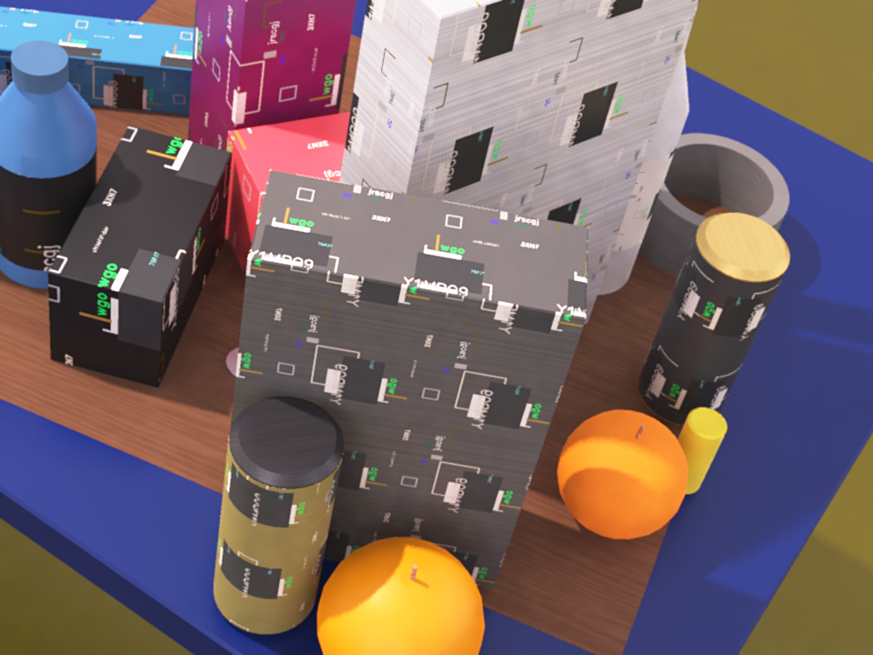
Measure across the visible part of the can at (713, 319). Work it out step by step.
True size ≈ 5.1 cm
Edge pixels: (670, 300), (754, 338)
Size in the image = sqrt((754 - 670)^2 + (338 - 300)^2) = 92 px
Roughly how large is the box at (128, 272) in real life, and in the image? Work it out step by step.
True size ≈ 14.8 cm
Edge pixels: (86, 368), (187, 141)
Size in the image = sqrt((187 - 86)^2 + (368 - 141)^2) = 248 px
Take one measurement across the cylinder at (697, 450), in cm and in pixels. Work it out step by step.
True size ≈ 2.1 cm
Edge pixels: (678, 441), (713, 458)
Size in the image = sqrt((713 - 678)^2 + (458 - 441)^2) = 39 px
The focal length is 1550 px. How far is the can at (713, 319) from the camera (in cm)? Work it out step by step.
Depth = focal length * true size / size in the image = 1550 * 5.1 / 92 = 85.9 cm
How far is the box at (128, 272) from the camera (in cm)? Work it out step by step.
Depth = focal length * true size / size in the image = 1550 * 14.8 / 248 = 92.5 cm
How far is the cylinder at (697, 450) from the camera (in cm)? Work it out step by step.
Depth = focal length * true size / size in the image = 1550 * 2.1 / 39 = 83.5 cm
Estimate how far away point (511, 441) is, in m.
0.740
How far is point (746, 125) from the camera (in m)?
1.141
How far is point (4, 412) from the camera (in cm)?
85.8
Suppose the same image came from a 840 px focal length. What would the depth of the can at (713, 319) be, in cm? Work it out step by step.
Depth = focal length * true size / size in the image = 840 * 5.1 / 92 = 46.6 cm
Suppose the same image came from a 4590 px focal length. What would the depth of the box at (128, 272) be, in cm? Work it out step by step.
Depth = focal length * true size / size in the image = 4590 * 14.8 / 248 = 273.9 cm
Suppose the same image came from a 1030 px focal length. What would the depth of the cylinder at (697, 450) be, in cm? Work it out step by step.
Depth = focal length * true size / size in the image = 1030 * 2.1 / 39 = 55.5 cm
